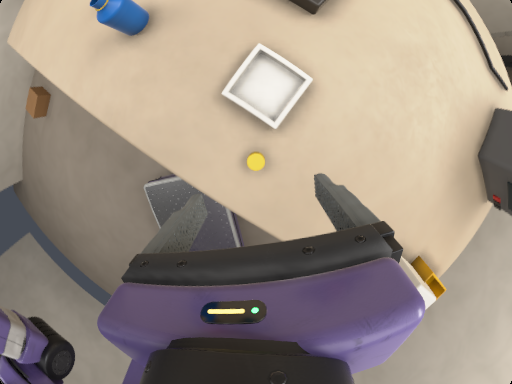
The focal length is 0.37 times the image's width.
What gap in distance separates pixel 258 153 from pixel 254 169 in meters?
0.029

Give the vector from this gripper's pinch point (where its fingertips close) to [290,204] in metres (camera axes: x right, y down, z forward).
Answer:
(0.066, 0.022, 0.191)

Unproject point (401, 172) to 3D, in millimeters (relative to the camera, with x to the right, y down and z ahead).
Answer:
(324, -43, 341)

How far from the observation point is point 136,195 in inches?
50.20

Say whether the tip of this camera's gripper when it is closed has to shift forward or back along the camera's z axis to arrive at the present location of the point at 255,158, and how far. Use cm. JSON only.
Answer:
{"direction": "forward", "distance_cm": 14.1}

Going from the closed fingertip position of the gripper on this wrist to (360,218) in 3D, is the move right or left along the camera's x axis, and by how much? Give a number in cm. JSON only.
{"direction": "right", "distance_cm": 5.4}

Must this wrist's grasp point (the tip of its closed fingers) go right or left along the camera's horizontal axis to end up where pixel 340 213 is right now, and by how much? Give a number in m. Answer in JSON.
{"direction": "right", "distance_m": 0.050}

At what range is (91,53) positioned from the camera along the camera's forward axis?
249mm

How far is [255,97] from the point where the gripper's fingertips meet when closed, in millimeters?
197

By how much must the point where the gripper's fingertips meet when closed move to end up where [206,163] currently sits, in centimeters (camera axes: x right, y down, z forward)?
(-9.6, -5.7, 16.5)

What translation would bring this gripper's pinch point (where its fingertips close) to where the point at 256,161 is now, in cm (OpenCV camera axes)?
(-0.2, -5.6, 14.3)

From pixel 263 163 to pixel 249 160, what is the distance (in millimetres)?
25

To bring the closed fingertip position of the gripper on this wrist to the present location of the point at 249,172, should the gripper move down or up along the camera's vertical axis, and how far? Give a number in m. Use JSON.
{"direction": "up", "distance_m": 0.039}

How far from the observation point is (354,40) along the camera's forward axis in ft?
0.813

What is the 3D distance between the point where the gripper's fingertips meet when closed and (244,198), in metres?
0.192

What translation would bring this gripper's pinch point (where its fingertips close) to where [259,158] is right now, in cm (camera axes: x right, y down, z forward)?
(0.4, -6.1, 14.1)

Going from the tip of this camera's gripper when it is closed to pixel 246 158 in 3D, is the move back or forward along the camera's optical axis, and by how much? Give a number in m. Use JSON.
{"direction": "forward", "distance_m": 0.160}

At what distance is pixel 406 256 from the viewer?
432 mm

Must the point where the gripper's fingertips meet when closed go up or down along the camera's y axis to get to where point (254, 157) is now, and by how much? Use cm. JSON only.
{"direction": "up", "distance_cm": 6.3}

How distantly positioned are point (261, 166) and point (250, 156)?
26mm
